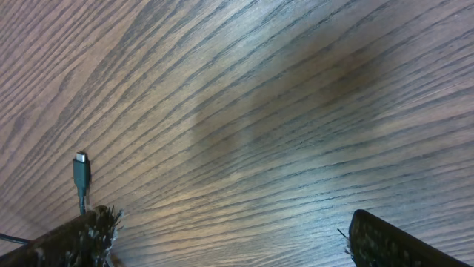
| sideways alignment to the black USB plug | left by 13.0 cm |
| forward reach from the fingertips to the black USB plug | 9.8 cm |
